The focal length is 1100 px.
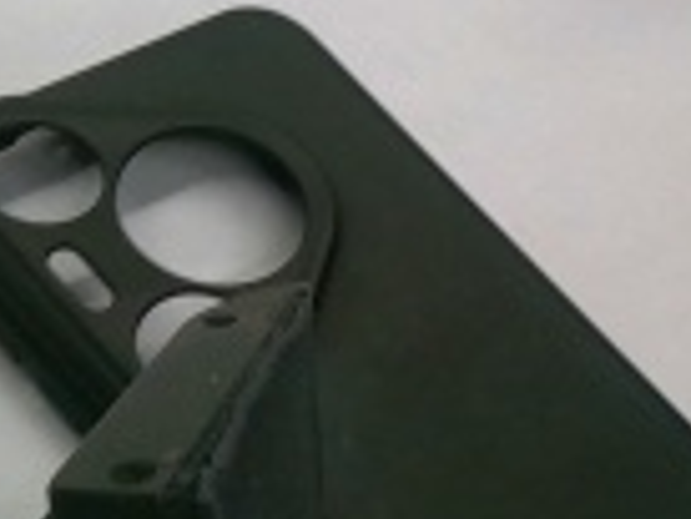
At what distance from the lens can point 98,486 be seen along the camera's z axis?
2.84 inches

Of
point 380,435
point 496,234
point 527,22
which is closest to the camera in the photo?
point 380,435

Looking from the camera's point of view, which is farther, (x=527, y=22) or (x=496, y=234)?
(x=527, y=22)

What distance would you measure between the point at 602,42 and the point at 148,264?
0.404ft

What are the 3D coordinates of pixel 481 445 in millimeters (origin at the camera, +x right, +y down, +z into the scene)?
(21, 29, 166)

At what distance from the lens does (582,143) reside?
0.729ft

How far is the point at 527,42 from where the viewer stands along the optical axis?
0.769ft

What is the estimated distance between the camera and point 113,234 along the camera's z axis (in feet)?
0.553

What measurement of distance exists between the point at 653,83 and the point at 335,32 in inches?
2.82

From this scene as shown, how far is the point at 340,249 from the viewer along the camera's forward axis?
0.180 metres

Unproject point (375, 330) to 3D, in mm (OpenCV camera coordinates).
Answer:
(5, 11, 173)

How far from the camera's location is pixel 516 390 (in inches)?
6.80

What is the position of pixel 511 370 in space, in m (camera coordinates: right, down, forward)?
(0.027, 0.018, 0.175)

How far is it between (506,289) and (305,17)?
73mm

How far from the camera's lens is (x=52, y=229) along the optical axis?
0.546 ft

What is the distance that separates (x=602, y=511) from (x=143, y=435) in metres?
0.104

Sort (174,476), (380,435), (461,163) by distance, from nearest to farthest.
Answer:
(174,476)
(380,435)
(461,163)

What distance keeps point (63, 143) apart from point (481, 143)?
0.078 m

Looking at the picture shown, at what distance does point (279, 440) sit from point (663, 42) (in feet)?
0.609

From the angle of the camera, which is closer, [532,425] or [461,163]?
[532,425]

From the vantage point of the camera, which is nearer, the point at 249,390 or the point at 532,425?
the point at 249,390

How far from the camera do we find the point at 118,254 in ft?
0.546

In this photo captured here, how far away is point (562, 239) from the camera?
20.7 centimetres
